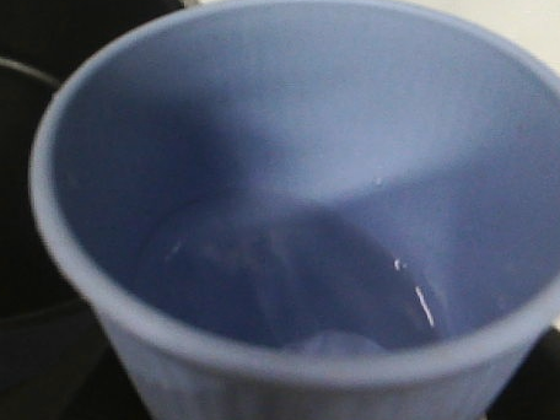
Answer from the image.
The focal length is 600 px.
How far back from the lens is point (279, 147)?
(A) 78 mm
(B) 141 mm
B
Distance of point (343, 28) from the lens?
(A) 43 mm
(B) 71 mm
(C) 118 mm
C
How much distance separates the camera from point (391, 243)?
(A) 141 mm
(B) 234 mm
A
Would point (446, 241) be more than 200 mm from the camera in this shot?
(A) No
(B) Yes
A
